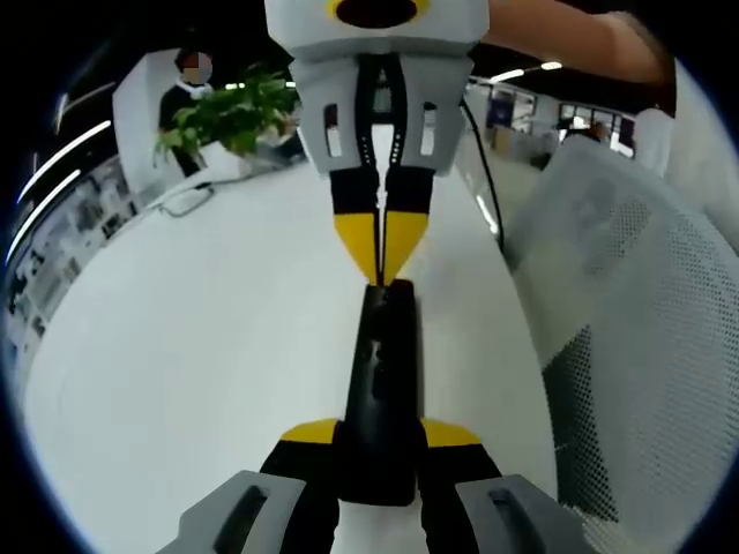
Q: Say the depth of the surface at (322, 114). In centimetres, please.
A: About 9 cm
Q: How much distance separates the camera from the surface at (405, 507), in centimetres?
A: About 8 cm
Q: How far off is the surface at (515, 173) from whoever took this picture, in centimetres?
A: About 282 cm
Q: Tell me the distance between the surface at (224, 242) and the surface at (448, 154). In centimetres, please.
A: About 31 cm
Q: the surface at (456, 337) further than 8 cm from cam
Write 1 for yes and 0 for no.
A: 1
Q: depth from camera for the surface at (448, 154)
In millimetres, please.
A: About 100 mm
